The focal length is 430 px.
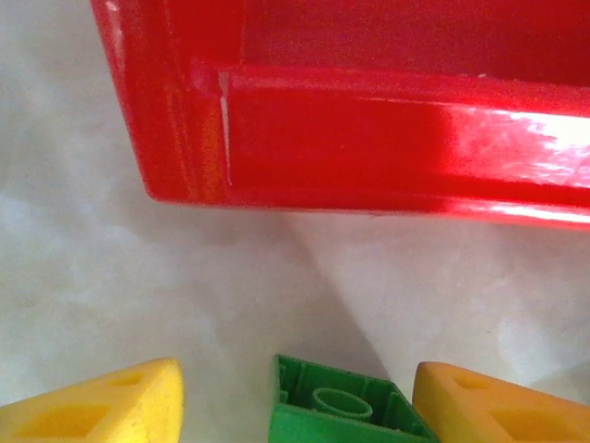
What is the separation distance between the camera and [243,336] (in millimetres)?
106

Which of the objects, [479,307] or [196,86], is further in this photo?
[479,307]

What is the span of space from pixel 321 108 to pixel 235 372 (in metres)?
0.071

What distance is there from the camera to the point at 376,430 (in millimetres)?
75

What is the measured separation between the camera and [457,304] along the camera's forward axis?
0.108 metres

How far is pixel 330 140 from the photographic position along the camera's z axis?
0.220 ft

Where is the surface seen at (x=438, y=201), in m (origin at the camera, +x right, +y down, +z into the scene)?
(0.026, -0.004, 0.077)

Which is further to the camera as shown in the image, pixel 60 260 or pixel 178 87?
pixel 60 260

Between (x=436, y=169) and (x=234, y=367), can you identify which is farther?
(x=234, y=367)

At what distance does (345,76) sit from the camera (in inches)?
2.45

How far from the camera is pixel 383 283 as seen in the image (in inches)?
4.23

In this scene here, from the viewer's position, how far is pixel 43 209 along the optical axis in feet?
0.342

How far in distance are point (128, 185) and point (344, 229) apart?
0.055 metres

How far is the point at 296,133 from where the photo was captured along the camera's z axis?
6.6 cm

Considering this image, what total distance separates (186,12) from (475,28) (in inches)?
3.12

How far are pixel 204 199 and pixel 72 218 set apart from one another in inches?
1.95

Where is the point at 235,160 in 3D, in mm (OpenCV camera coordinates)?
(-9, -10, 69)

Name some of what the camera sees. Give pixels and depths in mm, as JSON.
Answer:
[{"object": "red tray", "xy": [389, 136], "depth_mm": 67}, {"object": "green brick", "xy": [346, 440], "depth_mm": 75}]
